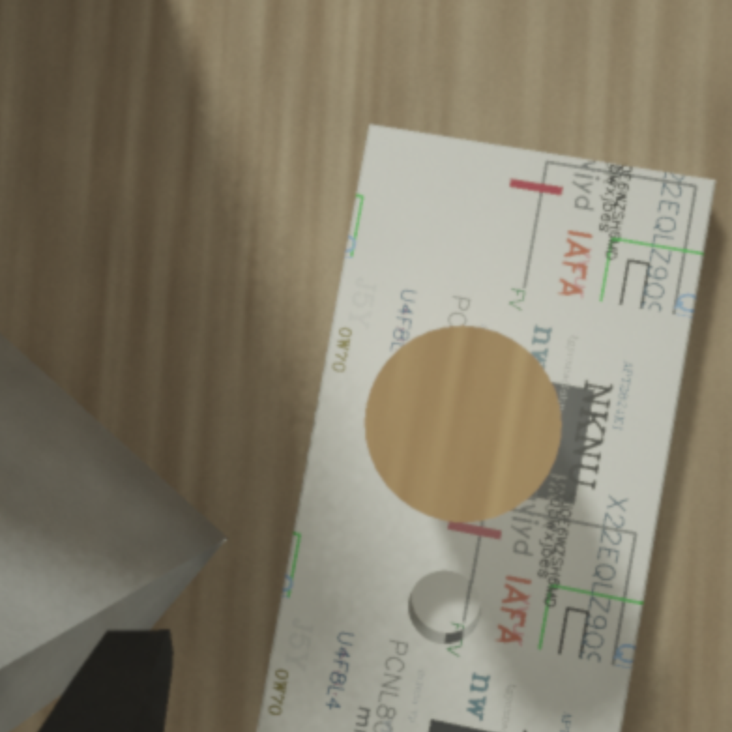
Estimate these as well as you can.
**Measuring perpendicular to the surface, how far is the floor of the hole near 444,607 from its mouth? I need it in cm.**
1 centimeter

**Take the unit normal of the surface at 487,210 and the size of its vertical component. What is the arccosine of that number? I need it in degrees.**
0°

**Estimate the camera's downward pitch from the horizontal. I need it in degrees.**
84°

